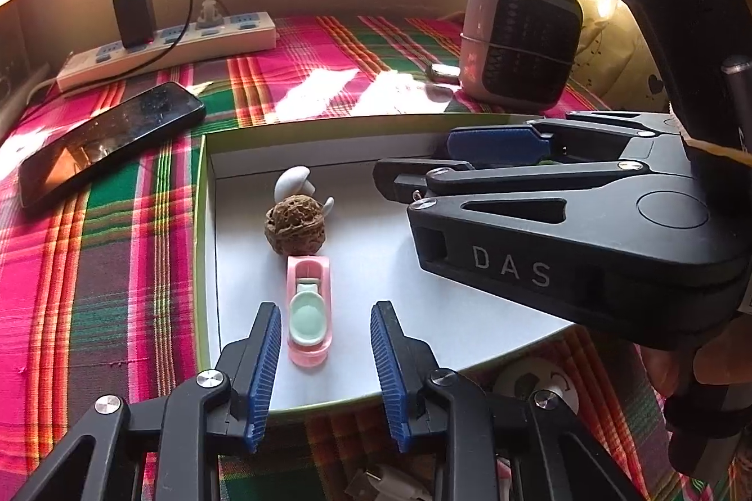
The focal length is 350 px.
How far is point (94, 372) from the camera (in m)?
0.126
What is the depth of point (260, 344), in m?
0.094
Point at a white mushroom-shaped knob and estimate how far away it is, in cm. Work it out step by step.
Position in the image: (291, 182)
Edge pixels: (274, 187), (308, 180)
Span in pixels = sqrt((308 - 274)^2 + (187 - 180)^2) = 35 px
True span ≈ 1.8 cm
Depth = focal length * true span / span in pixels = 350 * 1.8 / 35 = 18.0 cm
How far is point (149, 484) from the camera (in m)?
0.099
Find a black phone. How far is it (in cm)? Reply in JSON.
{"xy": [111, 143], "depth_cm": 21.3}
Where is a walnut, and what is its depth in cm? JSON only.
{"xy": [295, 225], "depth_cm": 15.3}
